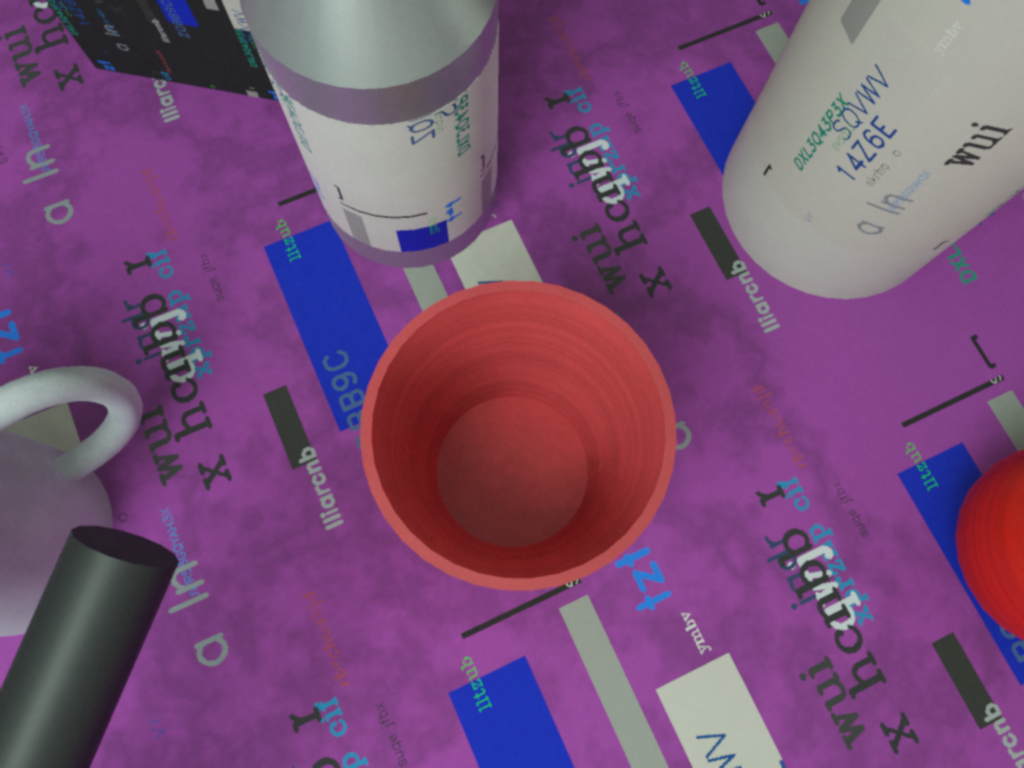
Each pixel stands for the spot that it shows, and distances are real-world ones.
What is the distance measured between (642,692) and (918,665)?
96mm

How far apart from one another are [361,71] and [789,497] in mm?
202

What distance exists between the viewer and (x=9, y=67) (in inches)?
12.94

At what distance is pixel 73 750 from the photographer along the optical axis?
0.523 feet

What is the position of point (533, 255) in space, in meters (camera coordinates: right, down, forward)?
(0.008, -0.050, 0.312)

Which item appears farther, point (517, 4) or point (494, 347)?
point (517, 4)

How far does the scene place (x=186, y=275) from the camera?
1.006 feet

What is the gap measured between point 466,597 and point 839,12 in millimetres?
211

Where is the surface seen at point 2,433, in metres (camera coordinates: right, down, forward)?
(-0.152, 0.015, 0.241)

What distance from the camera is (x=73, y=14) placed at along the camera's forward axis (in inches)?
11.67

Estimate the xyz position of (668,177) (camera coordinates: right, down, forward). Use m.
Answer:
(0.063, -0.083, 0.323)

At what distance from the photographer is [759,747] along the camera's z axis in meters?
0.268

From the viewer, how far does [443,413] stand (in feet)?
0.906

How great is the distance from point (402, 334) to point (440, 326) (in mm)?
13

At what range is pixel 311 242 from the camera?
1.022 ft

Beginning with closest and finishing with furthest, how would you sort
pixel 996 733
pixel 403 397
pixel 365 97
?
pixel 365 97 < pixel 403 397 < pixel 996 733

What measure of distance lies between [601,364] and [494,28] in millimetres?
100

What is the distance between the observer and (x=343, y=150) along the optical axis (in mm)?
232

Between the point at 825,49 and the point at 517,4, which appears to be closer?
the point at 825,49

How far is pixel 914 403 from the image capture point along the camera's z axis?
30.0cm

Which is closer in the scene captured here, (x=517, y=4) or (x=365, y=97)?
(x=365, y=97)

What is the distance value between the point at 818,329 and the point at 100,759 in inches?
11.49

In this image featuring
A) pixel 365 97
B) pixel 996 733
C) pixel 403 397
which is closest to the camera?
pixel 365 97
